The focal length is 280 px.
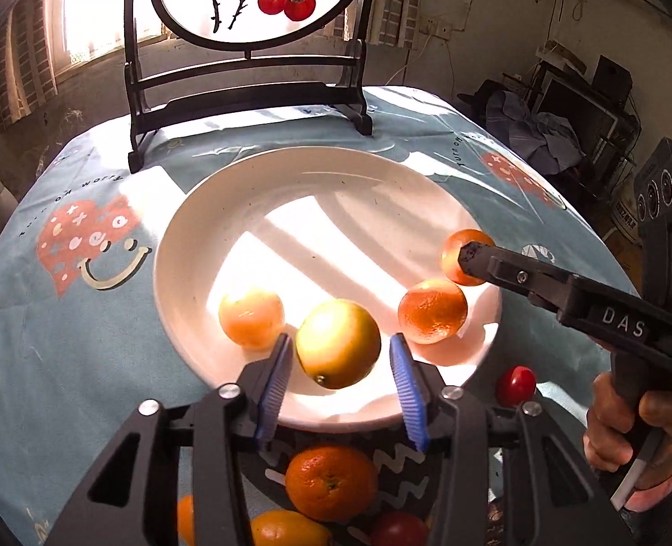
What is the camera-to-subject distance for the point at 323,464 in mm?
106

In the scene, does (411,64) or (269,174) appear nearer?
(269,174)

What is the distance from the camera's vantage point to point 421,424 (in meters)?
0.069

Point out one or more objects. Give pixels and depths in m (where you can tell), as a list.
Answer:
- white plate (313,198): 0.257 m
- black stand (249,85)
- pale orange fruit (252,317): 0.144 m
- tangerine (433,312): 0.150 m
- yellow-orange fruit (331,330): 0.106 m

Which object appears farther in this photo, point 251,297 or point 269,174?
point 269,174

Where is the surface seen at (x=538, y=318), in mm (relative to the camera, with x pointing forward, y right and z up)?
(203, 185, -43)

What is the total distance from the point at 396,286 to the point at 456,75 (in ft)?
4.290

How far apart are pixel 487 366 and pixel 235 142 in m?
0.373

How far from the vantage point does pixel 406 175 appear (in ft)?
0.873

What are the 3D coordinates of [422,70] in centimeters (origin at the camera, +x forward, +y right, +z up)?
(91.4, 36.5, 86.0)

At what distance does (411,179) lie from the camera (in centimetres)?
26.5

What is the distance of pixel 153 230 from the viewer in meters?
0.219

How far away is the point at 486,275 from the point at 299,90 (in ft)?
1.296

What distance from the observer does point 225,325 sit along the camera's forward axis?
0.476 ft

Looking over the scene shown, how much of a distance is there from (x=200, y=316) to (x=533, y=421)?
0.181 m

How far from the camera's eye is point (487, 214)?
0.278 meters

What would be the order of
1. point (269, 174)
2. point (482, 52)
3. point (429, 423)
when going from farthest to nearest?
point (482, 52) → point (269, 174) → point (429, 423)

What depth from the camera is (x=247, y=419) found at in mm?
67
